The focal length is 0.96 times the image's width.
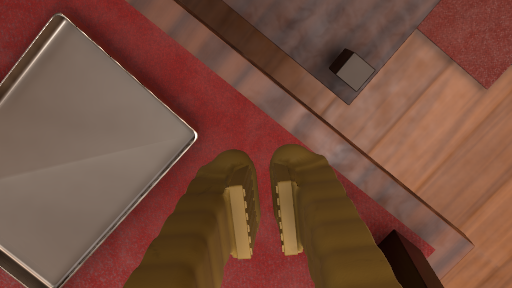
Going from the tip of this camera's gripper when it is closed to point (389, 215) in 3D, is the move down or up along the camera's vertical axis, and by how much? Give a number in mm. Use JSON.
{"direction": "down", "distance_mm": 71}

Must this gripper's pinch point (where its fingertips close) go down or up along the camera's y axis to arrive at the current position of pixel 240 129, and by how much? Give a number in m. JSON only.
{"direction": "up", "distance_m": 0.041}

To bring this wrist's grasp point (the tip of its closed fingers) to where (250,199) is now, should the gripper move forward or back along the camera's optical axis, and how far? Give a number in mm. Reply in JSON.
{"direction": "back", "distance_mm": 20}

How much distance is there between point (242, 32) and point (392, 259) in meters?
0.884

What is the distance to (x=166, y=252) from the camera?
5.81 inches

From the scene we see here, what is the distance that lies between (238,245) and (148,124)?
44.6cm

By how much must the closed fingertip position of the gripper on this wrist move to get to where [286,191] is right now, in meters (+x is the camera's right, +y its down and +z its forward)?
(0.008, -0.004, -0.038)

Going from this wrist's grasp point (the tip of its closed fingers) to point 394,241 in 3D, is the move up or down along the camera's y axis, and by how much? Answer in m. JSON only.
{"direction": "down", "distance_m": 0.101}

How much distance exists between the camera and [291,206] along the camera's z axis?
0.196 metres

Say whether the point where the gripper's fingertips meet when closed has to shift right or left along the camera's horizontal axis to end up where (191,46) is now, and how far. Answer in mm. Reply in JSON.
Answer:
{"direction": "left", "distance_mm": 83}

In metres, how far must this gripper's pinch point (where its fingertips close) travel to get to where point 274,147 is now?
0.396

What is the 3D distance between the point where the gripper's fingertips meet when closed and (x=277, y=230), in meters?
0.434

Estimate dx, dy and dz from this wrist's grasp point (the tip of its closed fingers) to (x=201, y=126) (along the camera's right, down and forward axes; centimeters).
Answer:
(-7.4, -4.5, 39.2)

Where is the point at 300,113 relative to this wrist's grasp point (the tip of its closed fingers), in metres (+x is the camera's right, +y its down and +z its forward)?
(0.051, -0.061, 0.383)

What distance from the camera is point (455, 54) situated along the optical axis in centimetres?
131.1

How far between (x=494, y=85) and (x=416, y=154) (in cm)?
27.8

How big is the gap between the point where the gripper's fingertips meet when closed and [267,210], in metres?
0.422

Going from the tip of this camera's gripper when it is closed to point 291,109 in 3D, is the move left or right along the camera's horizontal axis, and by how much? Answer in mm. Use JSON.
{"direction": "right", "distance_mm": 40}

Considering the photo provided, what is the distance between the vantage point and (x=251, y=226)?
0.689ft

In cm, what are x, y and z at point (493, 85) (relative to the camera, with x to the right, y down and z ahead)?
(65.1, -16.0, 134.5)
